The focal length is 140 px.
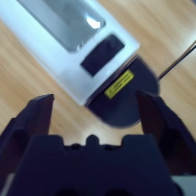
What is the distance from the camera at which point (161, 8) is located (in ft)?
1.283

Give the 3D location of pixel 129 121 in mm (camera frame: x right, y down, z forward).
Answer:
(43, 32, 193)

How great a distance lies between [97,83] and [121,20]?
1.005ft

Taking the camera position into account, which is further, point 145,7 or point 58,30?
point 145,7

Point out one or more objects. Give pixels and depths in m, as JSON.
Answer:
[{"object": "yellow label", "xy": [119, 84], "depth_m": 0.195}]

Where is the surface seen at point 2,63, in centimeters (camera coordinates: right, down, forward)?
(-23.7, -8.5, 34.2)

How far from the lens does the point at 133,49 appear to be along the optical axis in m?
0.150

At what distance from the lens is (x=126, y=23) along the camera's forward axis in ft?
1.246

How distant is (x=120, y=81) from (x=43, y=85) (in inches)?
8.88

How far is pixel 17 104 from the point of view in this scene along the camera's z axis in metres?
0.339

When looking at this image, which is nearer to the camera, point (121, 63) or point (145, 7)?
point (121, 63)

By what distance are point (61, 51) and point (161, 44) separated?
32.6 cm

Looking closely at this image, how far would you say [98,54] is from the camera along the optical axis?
0.142 m

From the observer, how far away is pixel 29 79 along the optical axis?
34.6 centimetres

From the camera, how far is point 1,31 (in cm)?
34.7

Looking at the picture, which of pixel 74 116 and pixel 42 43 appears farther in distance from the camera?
pixel 74 116

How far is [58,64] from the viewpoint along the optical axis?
15.5cm

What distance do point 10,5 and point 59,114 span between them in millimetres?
244
